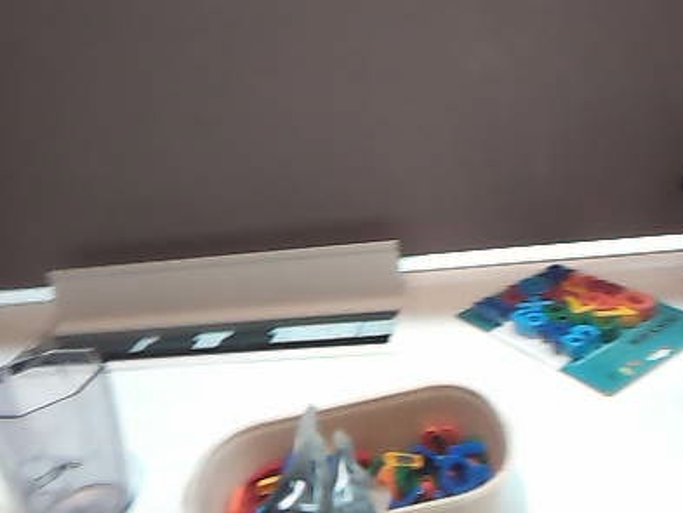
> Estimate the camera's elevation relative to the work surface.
13.4in.
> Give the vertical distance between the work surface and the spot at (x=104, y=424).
2.8in.
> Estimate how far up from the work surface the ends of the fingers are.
11.1in.
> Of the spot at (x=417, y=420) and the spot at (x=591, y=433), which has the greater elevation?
The spot at (x=417, y=420).
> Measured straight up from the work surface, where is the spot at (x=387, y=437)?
0.9in.
